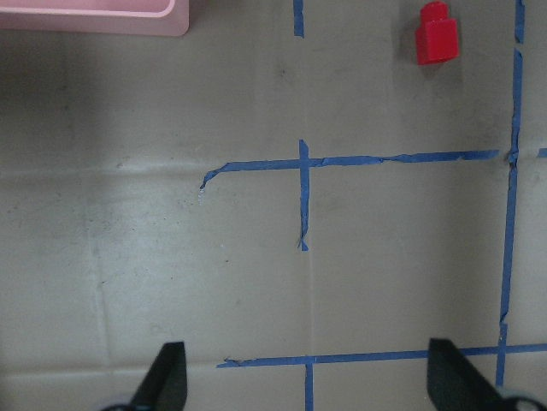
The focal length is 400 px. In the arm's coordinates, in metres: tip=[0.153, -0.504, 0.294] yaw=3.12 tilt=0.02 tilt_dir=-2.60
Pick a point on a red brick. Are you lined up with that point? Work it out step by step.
Red brick: pixel (437, 34)
Spot straight below the gripper: (282, 229)
Gap right in the image ≈ 0.158 m
Gap up in the image ≈ 0.200 m
Image right, in the arm's axes = (cos(yaw), sin(yaw)) = (cos(3.12), sin(3.12)) = (-1.000, 0.022)
Image up, in the arm's axes = (-sin(yaw), cos(yaw)) = (-0.022, -1.000)
Move = gap right × image right + gap up × image up = 0.158 × (-1.000, 0.022) + 0.200 × (-0.022, -1.000) = (-0.162, -0.197) m
Goal = tip + move = (0.153, -0.504) + (-0.162, -0.197) = (-0.009, -0.701) m
Length of the move = √((-0.162)² + (-0.197)²) = 0.255 m
Lined up (within 0.02 m)? 0.255 ≥ 0.02, so no
